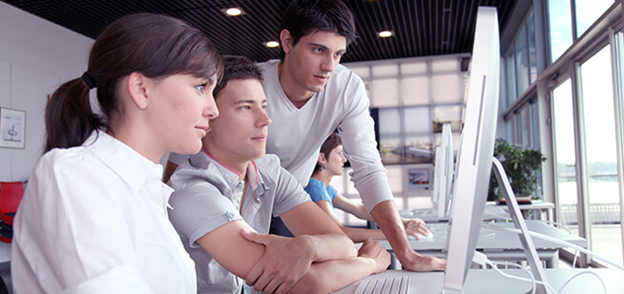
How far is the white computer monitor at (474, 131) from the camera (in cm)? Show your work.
Edge pixels: (494, 7), (457, 290)
Actual span ≈ 38.4 cm
Span in pixels = sqrt((494 - 457)^2 + (290 - 7)^2) = 285 px
Focal length ≈ 490 px
Depth = focal length * actual span / span in pixels = 490 * 38.4 / 285 = 66.0 cm
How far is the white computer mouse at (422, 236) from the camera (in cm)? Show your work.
Edge pixels: (407, 237), (433, 235)
Actual span ≈ 12.6 cm
Span in pixels = sqrt((433 - 407)^2 + (237 - 235)^2) = 26 px
Depth = focal length * actual span / span in pixels = 490 * 12.6 / 26 = 237.5 cm
